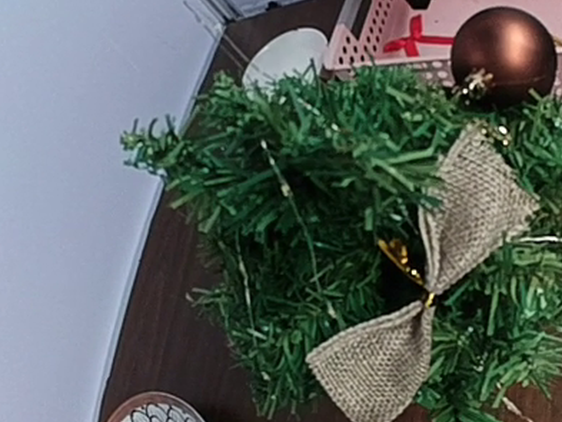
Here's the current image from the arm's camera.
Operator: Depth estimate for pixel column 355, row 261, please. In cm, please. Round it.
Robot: 18 centimetres
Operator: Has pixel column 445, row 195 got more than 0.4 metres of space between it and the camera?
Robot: No
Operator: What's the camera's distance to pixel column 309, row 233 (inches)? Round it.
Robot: 7 inches
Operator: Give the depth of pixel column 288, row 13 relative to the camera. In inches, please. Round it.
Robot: 28 inches
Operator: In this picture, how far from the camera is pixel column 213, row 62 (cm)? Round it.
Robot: 75 centimetres
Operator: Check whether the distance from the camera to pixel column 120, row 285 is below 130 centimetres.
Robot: Yes
